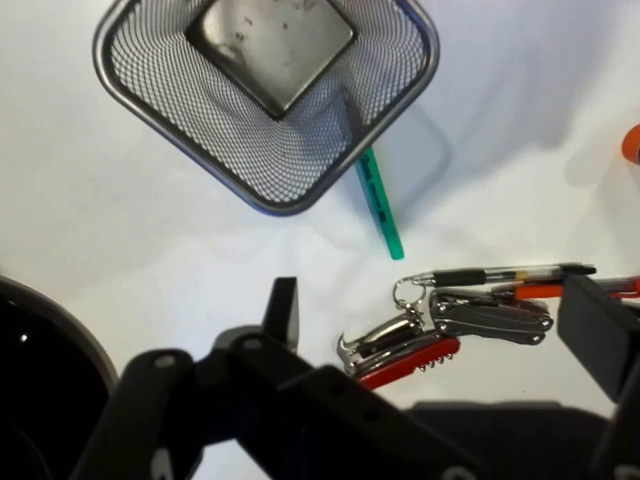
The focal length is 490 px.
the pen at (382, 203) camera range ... 32 centimetres
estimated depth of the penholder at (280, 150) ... 25 centimetres
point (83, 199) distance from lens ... 31 centimetres
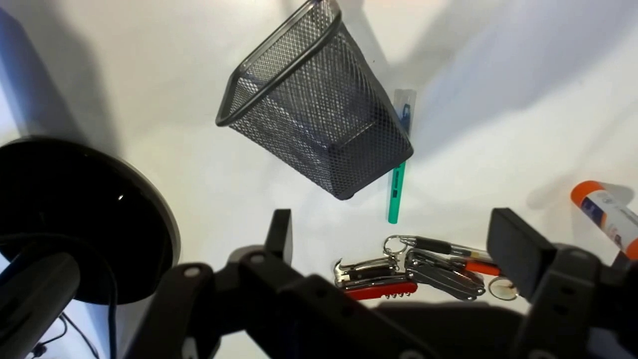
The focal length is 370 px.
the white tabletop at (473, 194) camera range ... 35 centimetres
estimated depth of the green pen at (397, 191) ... 34 centimetres
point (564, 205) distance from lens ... 36 centimetres
